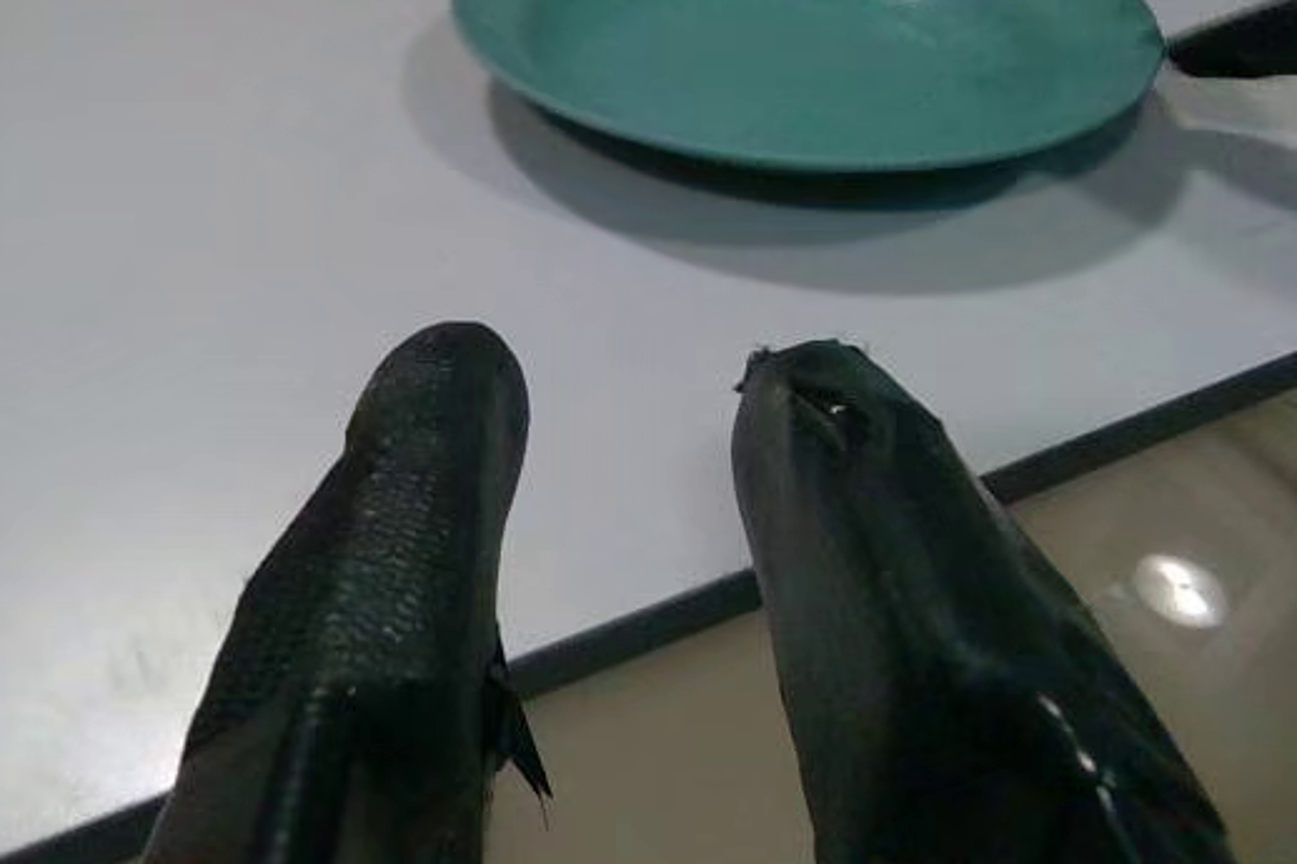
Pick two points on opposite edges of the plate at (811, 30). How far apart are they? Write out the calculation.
Actual size ≈ 20.9 cm
Opposite edges: (461, 30), (1158, 30)
Size in the image = 1158 − 461 = 697 px
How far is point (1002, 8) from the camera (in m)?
0.355
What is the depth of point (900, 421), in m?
0.077
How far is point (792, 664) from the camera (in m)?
0.082
